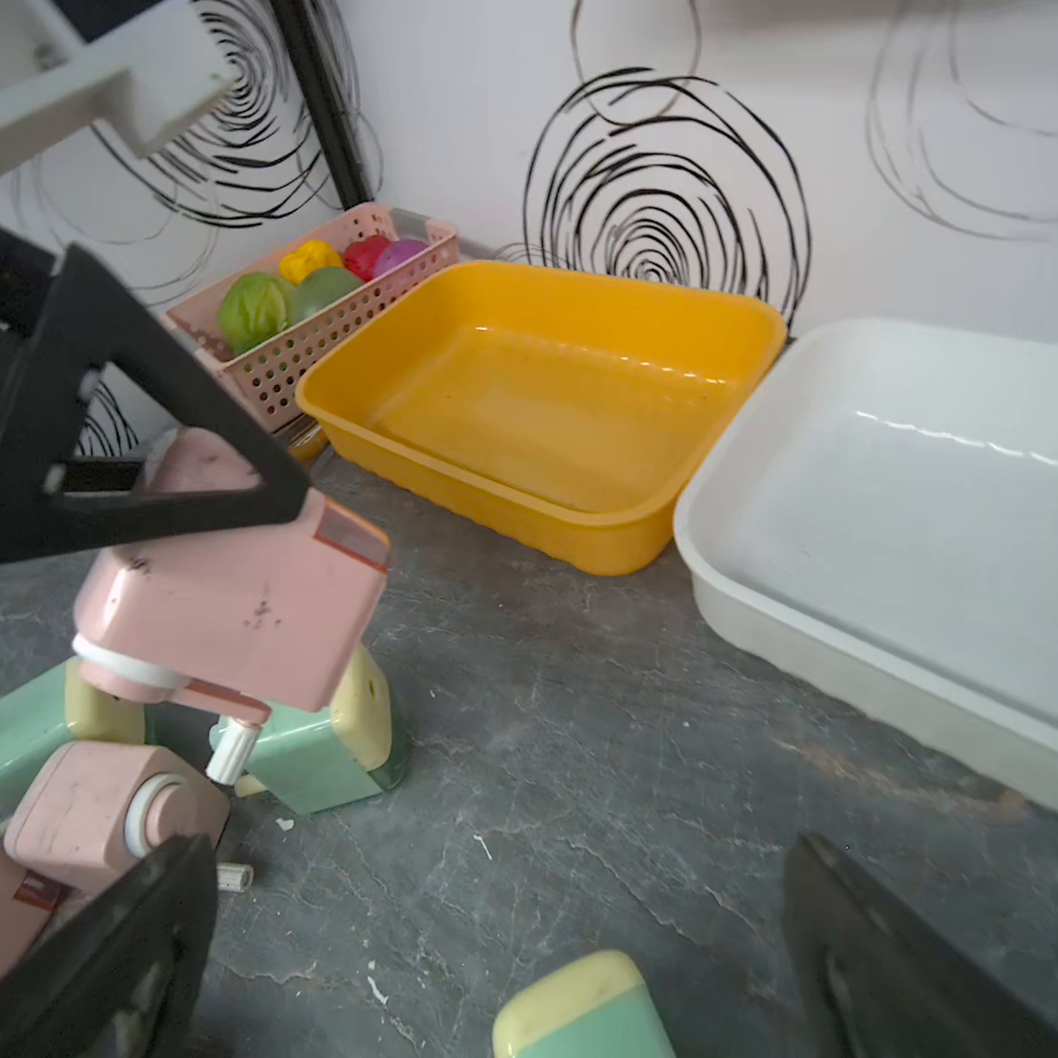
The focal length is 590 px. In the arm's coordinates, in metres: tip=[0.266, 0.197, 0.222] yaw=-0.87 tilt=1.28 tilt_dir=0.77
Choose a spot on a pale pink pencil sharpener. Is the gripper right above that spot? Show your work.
Pale pink pencil sharpener: at (223, 622)
Spot straight below the gripper: (596, 1023)
Offset right in the image ≈ -0.088 m
Offset up in the image ≈ 0.073 m
Image right, in the arm's axes = (cos(yaw), sin(yaw)) = (cos(-0.87), sin(-0.87)) = (0.645, -0.764)
Image up, in the arm's axes = (-sin(yaw), cos(yaw)) = (0.764, 0.645)
Move = offset right × image right + offset up × image up = -0.088 × (0.645, -0.764) + 0.073 × (0.764, 0.645) = (-0.001, 0.114) m
Target = tip + move = (0.266, 0.197) + (-0.001, 0.114) = (0.265, 0.311) m
Length of the move = √((-0.001)² + 0.114²) = 0.114 m
Lined up (within 0.02 m)? 0.114 ≥ 0.02, so no
